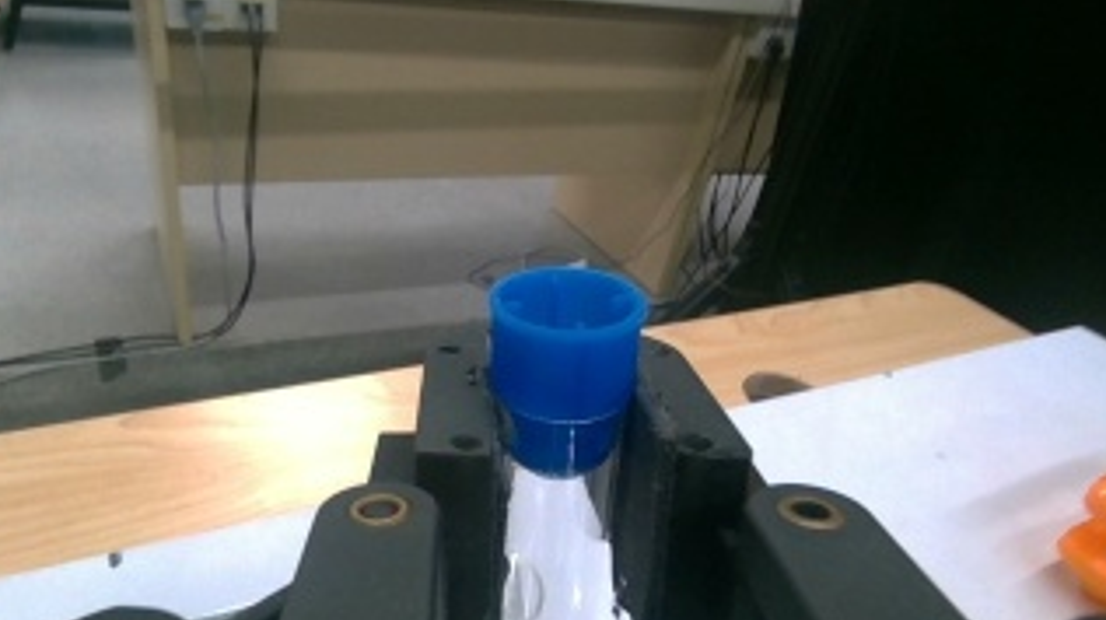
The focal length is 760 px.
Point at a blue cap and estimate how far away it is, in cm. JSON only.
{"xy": [575, 387], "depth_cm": 9.1}
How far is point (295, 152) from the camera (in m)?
1.411
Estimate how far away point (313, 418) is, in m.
0.364
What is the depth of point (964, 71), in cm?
117.8
